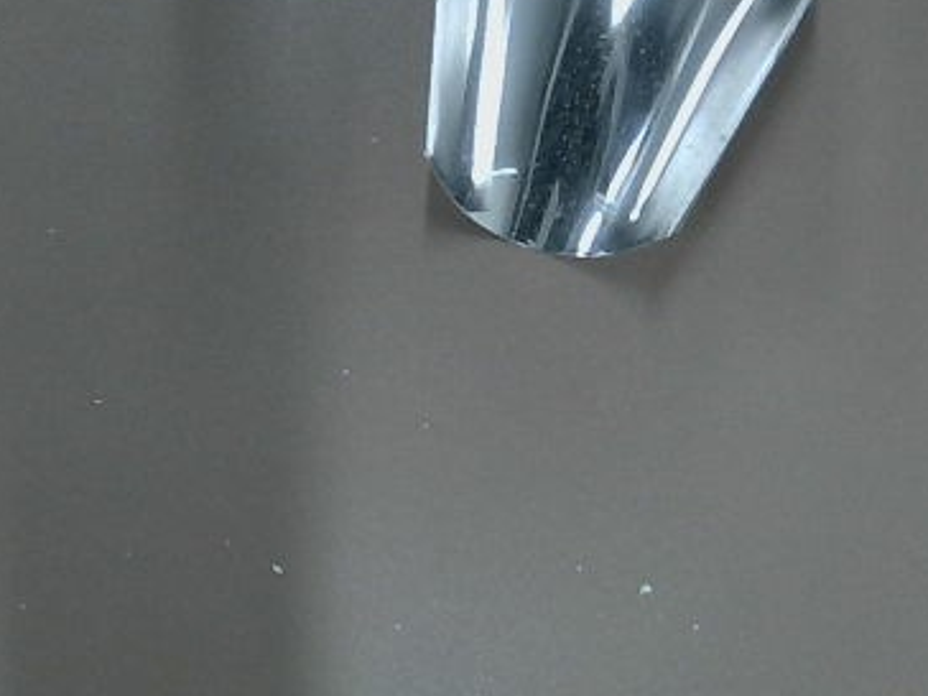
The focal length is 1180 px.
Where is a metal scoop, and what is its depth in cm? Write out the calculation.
Location: (648, 6)
Edge pixels: (434, 7), (792, 33)
Size in the image = sqrt((792 - 434)^2 + (33 - 7)^2) = 359 px
Real size ≈ 8.8 cm
Distance = focal length * real size / size in the image = 1180 * 8.8 / 359 = 28.9 cm
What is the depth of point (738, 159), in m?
0.319
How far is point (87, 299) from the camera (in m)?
0.326
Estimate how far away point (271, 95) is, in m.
0.322
